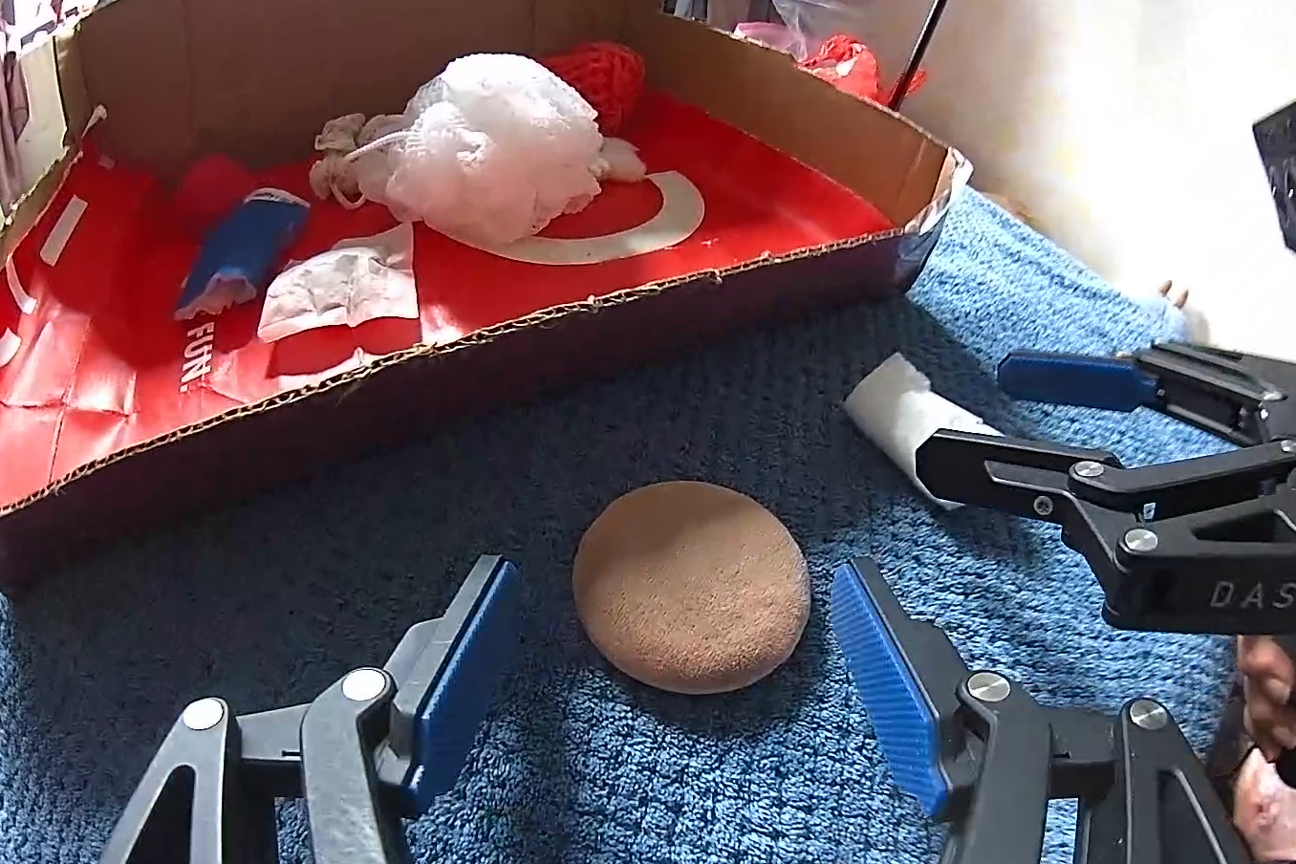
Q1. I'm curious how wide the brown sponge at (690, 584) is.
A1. The brown sponge at (690, 584) is approximately 2.1 inches in width.

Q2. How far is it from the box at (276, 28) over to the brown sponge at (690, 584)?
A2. As the crow flies, the box at (276, 28) to the brown sponge at (690, 584) is 13.4 inches.

